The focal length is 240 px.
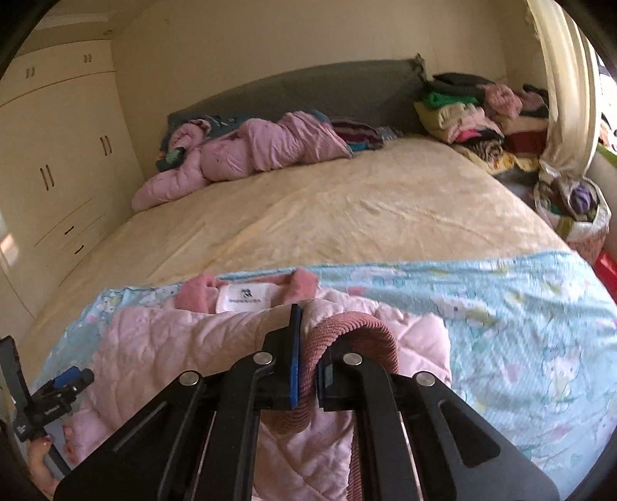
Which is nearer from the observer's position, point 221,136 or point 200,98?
point 221,136

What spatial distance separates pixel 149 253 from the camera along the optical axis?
0.690 m

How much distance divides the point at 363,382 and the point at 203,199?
1.129 metres

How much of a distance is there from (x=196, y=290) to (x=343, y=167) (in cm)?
78.9

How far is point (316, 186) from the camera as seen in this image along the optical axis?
793mm

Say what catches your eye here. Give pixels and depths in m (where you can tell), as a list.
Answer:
- jacket [162,347]
- full bag [575,208]
- grey headboard [328,93]: 1.387 m

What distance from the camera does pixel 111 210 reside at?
1741 millimetres

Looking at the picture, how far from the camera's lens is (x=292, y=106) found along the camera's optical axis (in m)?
1.463

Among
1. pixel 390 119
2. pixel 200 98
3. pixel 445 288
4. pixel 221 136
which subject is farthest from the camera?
pixel 200 98

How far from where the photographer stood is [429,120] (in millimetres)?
1162

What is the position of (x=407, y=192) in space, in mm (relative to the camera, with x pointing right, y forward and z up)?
(293, 635, 176)

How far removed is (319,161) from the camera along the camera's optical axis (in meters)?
1.047

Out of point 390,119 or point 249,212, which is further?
point 390,119

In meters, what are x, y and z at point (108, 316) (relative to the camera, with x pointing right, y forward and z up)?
(-0.500, 0.423, -0.160)

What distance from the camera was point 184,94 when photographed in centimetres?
160.9

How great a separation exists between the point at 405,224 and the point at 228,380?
0.511m

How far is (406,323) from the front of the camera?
0.800 feet

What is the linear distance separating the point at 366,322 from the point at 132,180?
112.21 inches
